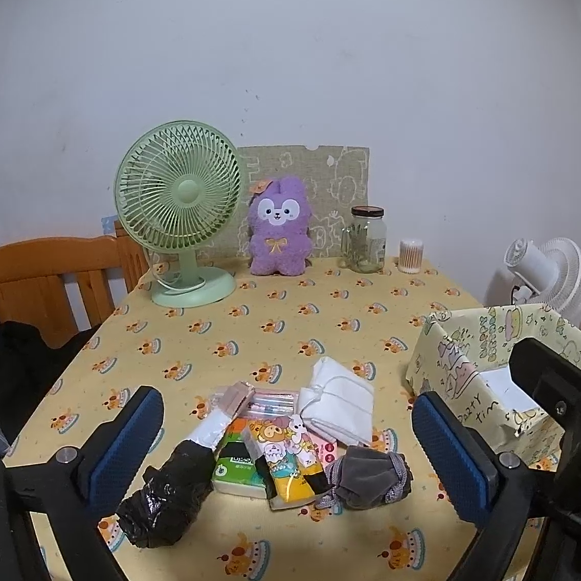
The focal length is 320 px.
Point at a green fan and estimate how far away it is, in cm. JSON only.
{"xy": [181, 179], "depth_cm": 42.0}
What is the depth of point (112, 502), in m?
0.07
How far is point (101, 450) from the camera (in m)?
0.07
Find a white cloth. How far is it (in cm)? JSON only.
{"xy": [337, 401], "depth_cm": 27.4}
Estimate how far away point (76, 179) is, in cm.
64.0
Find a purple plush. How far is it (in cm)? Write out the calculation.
Pixel: (281, 244)
Edges: (250, 226), (307, 225)
Size in the image = sqrt((307 - 250)^2 + (226 - 225)^2) = 57 px
True size ≈ 12.2 cm
Depth = focal length * true size / size in the image = 320 * 12.2 / 57 = 68.5 cm
